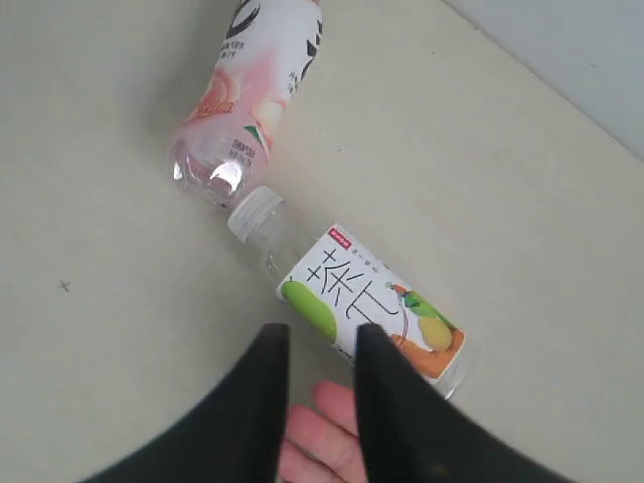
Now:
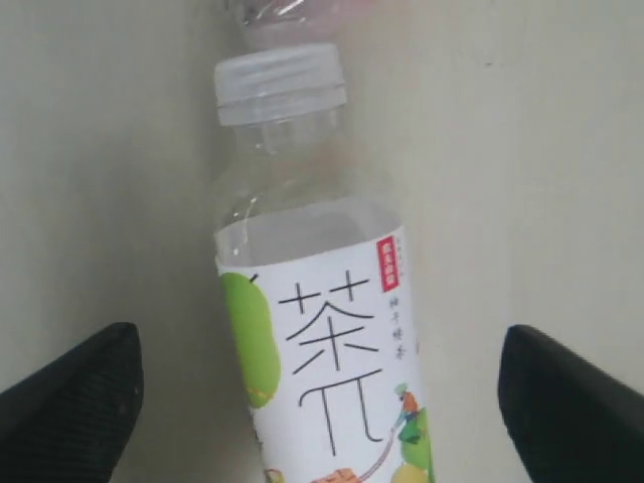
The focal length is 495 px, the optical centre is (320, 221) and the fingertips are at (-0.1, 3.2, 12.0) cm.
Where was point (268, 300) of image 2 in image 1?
[302, 283]
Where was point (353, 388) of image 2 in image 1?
[365, 296]
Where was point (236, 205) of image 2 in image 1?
[267, 263]
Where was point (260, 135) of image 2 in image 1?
[258, 231]
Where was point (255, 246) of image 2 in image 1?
[283, 268]
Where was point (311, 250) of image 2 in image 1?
[304, 253]
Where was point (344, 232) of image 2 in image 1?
[312, 239]
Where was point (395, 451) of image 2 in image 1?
[410, 313]
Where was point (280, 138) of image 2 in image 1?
[266, 227]
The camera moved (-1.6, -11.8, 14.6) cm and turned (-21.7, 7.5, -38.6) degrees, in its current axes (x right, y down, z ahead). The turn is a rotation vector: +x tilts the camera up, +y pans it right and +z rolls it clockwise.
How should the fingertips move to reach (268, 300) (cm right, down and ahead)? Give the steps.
In image 1: (302, 283)
Lens distortion: small
Corrected for the turn = (302, 283) rotated by (21.7, -7.5, 38.6) degrees = (266, 58)
Parallax in y = 58 - 300 = -242 px
Pixels from centre = 58 - 221 = -163 px
Depth = (focal length * move down - pixels from centre * move ahead) / parallax = (495 * (-11.8) - (-163) * 14.6) / (-242) = (-5841 - (-2379.8)) / (-242) = -3461.2 / (-242) = 14.3 cm
Right of the camera = (x - centre x) * depth / focal length = (268 - 320) * 14.3 / 495 = -1.5 cm
Down from the camera = (y - centre y) * depth / focal length = (300 - 221) * 14.3 / 495 = 2.3 cm
Offset = (right, down, depth) - fingertips = (-1.5, 2.3, 14.3) - (-0.1, 3.2, 12.0) = (-1.4, -0.9, 2.3) cm
Would closing now pinch that exact spot? no
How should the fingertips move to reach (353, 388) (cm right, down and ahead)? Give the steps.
In image 1: (365, 296)
Lens distortion: small
Corrected for the turn = (365, 296) rotated by (21.7, -7.5, 38.6) degrees = (309, 110)
Parallax in y = 110 - 388 = -278 px
Pixels from centre = 110 - 221 = -111 px
Depth = (focal length * move down - pixels from centre * move ahead) / parallax = (495 * (-11.8) - (-111) * 14.6) / (-278) = (-5841 - (-1620.6)) / (-278) = -4220.4 / (-278) = 15.2 cm
Right of the camera = (x - centre x) * depth / focal length = (353 - 320) * 15.2 / 495 = 1.0 cm
Down from the camera = (y - centre y) * depth / focal length = (388 - 221) * 15.2 / 495 = 5.1 cm
Offset = (right, down, depth) - fingertips = (1.0, 5.1, 15.2) - (-0.1, 3.2, 12.0) = (1.1, 1.9, 3.2) cm
Would closing now pinch that exact spot? no
